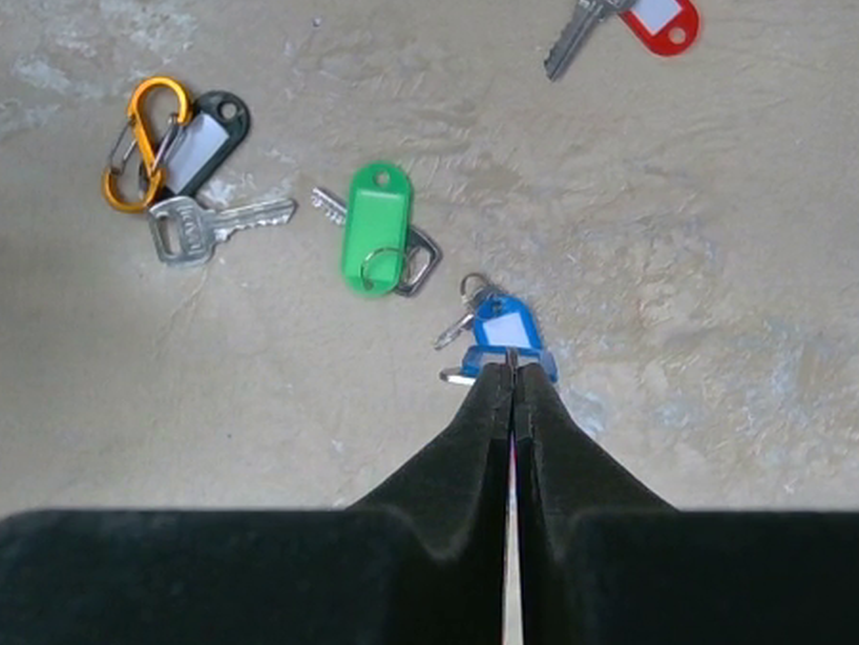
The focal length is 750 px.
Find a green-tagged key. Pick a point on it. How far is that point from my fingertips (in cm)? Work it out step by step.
Where the fingertips would meet: pixel (512, 379), depth ≈ 15.0 cm
Green-tagged key: pixel (380, 189), depth ≈ 27.3 cm
Forward = object depth − fingertip depth = 27.3 − 15.0 = 12.3 cm
Right of the fingertips ≈ -4.9 cm
Down from the fingertips ≈ -5.6 cm
Straight-line distance = √(forward² + right² + down²) = √(12.3² + (-4.9)² + (-5.6)²) = 14.4 cm
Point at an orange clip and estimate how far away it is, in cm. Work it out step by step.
Position in the image: (151, 147)
Opposite edges: (123, 210), (171, 79)
Size in the image = √((171 − 123)² + (210 − 79)²) = 140 px
Physical size ≈ 5.1 cm
Distance from the camera = focal length × physical size ÷ size in the image = 750 × 5.1 ÷ 140 = 27.3 cm
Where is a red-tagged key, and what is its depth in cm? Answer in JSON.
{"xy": [665, 18], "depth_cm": 27.2}
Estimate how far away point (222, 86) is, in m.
0.274
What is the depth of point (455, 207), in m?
0.277
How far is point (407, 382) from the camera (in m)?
0.279
